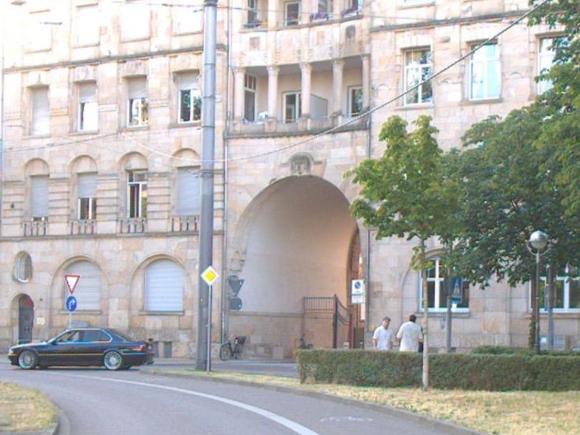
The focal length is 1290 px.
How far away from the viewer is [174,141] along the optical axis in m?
59.7

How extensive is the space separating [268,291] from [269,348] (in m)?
2.56

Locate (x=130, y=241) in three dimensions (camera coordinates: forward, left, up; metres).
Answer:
(60.60, 7.48, -1.08)

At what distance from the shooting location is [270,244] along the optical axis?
60684 millimetres

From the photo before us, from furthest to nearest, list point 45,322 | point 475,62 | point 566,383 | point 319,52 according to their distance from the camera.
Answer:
point 45,322, point 319,52, point 475,62, point 566,383

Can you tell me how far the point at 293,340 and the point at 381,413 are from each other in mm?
37444

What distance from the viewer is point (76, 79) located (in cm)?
6271

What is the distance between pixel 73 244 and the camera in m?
62.4

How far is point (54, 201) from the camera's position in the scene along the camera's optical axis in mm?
63106

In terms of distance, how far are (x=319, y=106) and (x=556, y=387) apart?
34.9m

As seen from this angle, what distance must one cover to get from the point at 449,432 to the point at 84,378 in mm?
24495

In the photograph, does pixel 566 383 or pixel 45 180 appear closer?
pixel 566 383

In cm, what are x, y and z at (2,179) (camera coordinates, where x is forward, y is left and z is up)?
(6516, 1439, 179)

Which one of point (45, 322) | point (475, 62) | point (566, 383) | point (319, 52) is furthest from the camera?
point (45, 322)

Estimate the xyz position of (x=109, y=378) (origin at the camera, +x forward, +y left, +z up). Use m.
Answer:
(42.97, 6.02, -5.14)

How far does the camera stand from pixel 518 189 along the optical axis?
28.8m

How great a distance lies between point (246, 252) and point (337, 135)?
6734 millimetres

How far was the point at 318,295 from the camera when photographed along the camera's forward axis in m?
64.8

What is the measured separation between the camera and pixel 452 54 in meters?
53.1

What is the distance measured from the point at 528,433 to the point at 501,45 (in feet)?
112

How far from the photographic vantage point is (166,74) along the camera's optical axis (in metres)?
60.2

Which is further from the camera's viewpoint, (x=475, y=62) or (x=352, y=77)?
(x=352, y=77)

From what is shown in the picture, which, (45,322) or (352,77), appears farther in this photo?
(45,322)
